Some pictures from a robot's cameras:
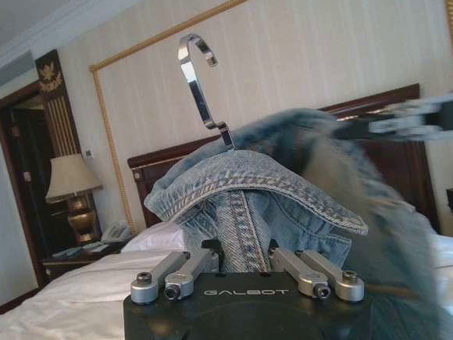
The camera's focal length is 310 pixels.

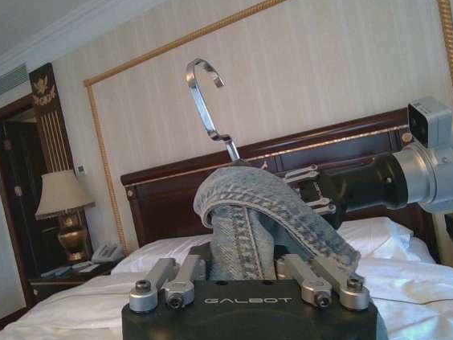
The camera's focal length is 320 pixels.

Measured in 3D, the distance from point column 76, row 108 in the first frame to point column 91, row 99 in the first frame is 19 cm.
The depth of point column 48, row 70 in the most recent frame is 269 cm.
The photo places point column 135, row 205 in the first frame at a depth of 250 cm.
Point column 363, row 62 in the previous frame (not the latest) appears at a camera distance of 169 cm.
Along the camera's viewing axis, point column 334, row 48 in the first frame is 174 cm out.
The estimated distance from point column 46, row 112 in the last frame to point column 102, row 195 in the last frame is 93 cm.
